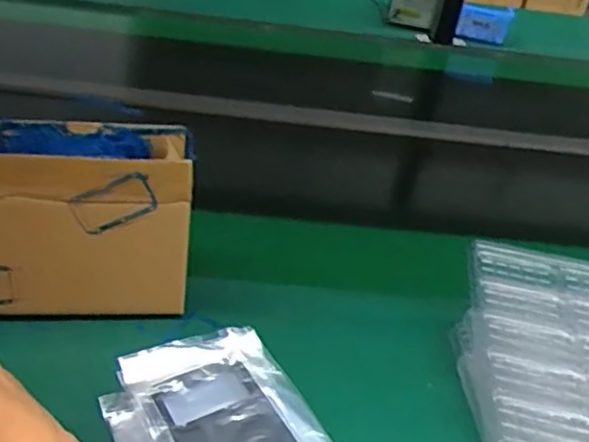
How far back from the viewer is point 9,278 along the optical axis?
0.534m

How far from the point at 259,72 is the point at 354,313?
0.778 meters

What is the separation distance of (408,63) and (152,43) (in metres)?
0.496

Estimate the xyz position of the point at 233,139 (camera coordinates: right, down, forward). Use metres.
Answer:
(-0.144, -0.193, 1.589)

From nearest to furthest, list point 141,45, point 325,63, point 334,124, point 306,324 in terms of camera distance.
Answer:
point 306,324
point 334,124
point 141,45
point 325,63

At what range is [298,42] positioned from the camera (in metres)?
1.282

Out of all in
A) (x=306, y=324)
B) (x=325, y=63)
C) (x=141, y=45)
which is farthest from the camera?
(x=325, y=63)

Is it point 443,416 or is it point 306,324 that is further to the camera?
point 306,324

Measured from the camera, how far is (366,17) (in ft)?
5.586

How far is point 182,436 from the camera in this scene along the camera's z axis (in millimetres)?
443

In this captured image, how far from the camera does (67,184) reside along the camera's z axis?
0.505 meters

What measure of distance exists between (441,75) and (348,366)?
0.950 m

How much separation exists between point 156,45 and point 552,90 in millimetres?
863

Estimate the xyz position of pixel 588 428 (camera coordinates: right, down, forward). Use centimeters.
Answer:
(20.0, 14.1, 46.6)

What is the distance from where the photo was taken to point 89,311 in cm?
56.8

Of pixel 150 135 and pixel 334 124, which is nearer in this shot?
pixel 150 135

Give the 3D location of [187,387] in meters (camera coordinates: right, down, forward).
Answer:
(-0.076, 0.118, 0.473)

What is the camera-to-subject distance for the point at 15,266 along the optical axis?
0.532 m

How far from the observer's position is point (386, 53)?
4.318ft

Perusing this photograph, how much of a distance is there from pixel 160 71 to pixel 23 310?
78.7 cm

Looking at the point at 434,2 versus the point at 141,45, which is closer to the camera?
the point at 141,45

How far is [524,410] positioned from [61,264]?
1.203 feet

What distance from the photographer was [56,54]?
3.936 ft
